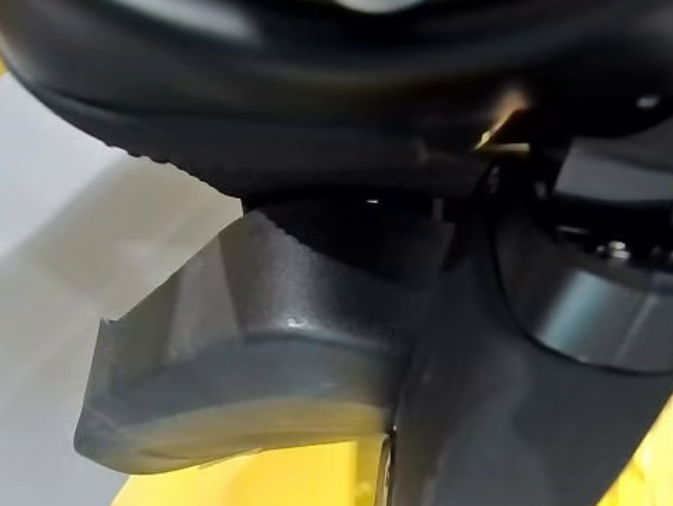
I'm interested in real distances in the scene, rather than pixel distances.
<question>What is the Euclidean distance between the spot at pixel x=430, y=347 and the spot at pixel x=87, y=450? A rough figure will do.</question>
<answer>Roughly 12 cm in a straight line.</answer>
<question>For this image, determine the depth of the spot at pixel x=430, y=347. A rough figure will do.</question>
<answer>Depth: 8 cm.</answer>
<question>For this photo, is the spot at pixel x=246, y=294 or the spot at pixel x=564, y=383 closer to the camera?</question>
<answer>Looks like the spot at pixel x=564, y=383.</answer>
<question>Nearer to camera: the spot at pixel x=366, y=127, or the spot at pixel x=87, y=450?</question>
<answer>Pretty sure it's the spot at pixel x=366, y=127.</answer>
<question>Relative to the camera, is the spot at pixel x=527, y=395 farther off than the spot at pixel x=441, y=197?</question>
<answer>No</answer>
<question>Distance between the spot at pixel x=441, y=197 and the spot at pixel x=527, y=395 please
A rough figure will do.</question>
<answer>Best guess: 4 cm.</answer>
